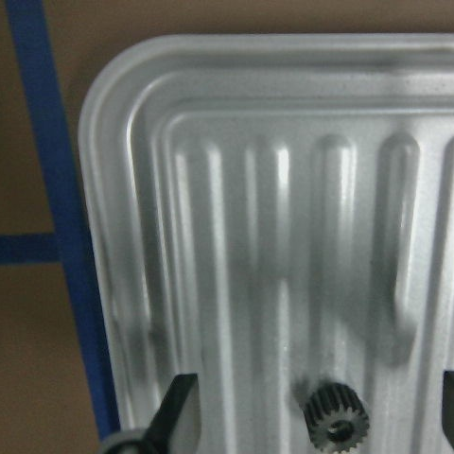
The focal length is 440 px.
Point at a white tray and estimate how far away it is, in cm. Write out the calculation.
Pixel: (352, 210)
Opposite edges: (332, 35), (332, 379)
Size in the image = 379 − 35 = 344 px
Physical size ≈ 11.6 cm
Depth = focal length × physical size ÷ size in the image = 440 × 11.6 ÷ 344 = 14.8 cm
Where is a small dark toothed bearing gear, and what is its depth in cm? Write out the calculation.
Pixel: (337, 421)
Opposite edges: (308, 432), (362, 405)
Size in the image = √((362 − 308)² + (432 − 405)²) = 60 px
Physical size ≈ 2.1 cm
Depth = focal length × physical size ÷ size in the image = 440 × 2.1 ÷ 60 = 15.4 cm
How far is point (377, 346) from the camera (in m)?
0.158
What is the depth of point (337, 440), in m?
0.156
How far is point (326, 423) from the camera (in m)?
0.152
